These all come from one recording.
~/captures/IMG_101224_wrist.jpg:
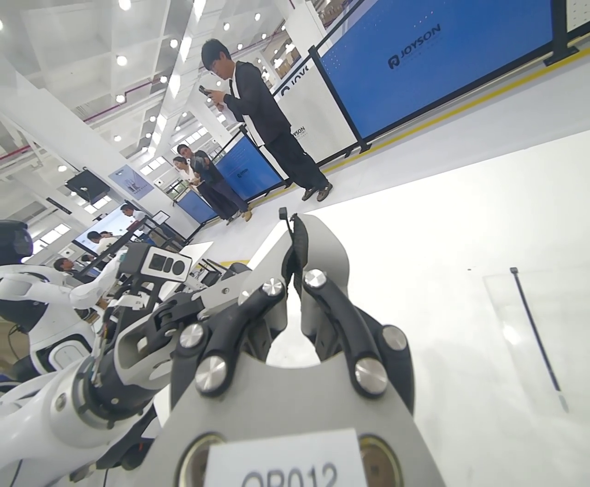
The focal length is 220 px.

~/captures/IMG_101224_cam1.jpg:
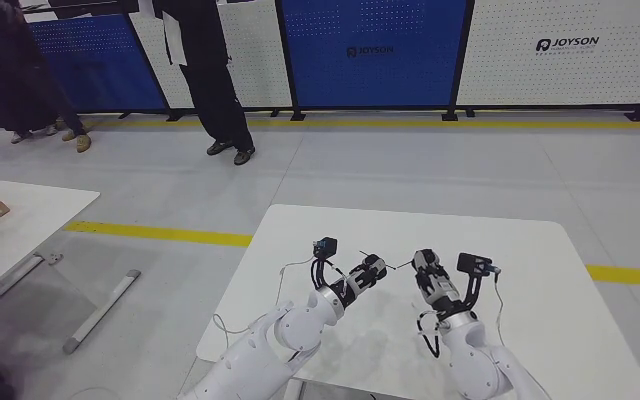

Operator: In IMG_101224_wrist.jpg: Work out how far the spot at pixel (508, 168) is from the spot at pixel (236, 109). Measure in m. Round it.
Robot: 2.00m
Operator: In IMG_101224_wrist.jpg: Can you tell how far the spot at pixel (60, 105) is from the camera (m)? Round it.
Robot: 3.52m
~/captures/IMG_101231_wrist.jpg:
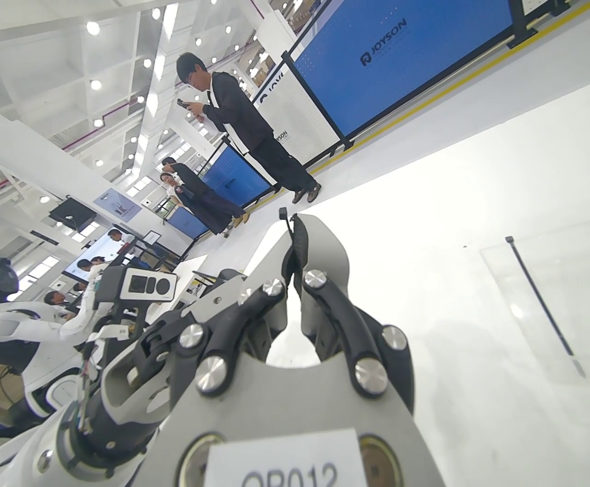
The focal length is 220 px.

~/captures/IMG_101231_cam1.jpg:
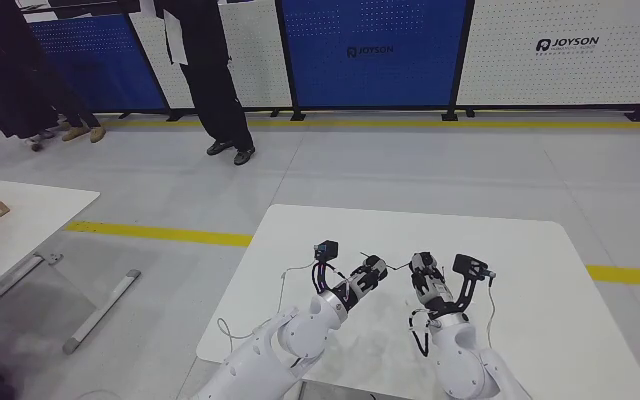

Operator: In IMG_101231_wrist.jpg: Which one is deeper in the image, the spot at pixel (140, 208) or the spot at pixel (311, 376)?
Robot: The spot at pixel (140, 208)
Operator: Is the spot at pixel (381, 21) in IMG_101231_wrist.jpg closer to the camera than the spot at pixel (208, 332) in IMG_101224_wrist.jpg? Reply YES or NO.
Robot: NO
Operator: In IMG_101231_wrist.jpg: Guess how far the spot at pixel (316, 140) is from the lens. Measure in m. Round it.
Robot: 2.52m
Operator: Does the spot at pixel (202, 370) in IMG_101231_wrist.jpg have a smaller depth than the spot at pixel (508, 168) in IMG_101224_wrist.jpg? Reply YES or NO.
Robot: YES
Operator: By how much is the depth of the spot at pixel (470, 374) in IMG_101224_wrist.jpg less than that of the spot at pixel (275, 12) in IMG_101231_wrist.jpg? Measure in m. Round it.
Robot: 3.36m
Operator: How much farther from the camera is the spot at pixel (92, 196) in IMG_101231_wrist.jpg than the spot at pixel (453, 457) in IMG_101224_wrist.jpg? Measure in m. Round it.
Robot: 3.73m
